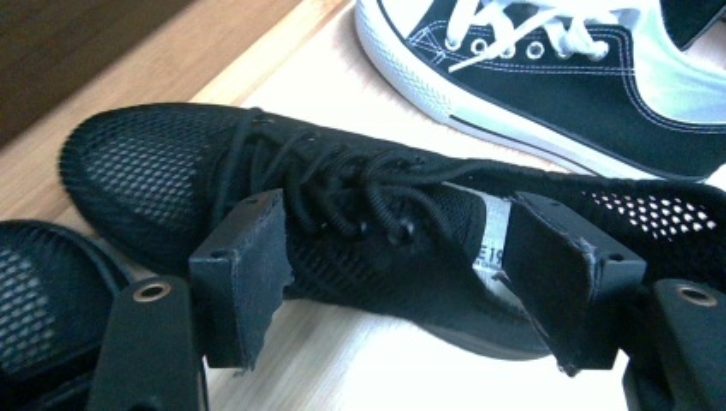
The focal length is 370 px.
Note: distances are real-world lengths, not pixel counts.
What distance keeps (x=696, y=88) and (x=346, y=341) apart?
24.8cm

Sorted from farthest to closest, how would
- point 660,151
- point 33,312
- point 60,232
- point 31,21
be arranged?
point 31,21
point 660,151
point 60,232
point 33,312

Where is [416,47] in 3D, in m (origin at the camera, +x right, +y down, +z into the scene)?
(0.033, -0.097, 0.225)

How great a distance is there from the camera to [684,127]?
0.208m

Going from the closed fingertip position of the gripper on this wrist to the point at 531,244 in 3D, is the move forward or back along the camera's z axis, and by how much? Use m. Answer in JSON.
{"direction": "back", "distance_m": 0.024}

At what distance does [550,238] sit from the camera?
8.2 cm

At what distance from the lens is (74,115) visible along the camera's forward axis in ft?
0.727

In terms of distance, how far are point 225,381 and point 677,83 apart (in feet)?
1.000

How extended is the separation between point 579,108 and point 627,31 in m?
0.043

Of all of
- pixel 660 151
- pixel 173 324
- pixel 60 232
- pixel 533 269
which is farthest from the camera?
pixel 660 151

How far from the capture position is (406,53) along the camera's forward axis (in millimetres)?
226

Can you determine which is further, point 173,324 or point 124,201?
point 124,201

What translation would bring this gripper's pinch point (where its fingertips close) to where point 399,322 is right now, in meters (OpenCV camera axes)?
(0.011, 0.058, 0.095)

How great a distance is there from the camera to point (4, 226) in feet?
0.551

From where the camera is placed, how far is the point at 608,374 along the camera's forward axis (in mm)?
210

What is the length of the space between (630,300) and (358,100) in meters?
0.209

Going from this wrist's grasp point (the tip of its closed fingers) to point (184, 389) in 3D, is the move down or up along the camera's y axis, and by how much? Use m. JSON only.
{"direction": "down", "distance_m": 0.018}

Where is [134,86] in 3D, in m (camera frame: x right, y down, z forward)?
(-0.144, -0.075, 0.232)

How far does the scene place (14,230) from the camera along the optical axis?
0.548 feet

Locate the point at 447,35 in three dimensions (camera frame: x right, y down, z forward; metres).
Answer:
(0.050, -0.101, 0.220)

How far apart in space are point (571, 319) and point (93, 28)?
0.309 metres

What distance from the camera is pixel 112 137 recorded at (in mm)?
167

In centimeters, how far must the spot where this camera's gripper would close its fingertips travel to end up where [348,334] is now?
11.1

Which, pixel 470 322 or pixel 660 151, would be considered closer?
pixel 470 322

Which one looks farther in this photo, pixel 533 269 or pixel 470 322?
pixel 470 322

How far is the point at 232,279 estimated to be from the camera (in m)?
0.070

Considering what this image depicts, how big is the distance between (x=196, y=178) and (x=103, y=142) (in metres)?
0.050
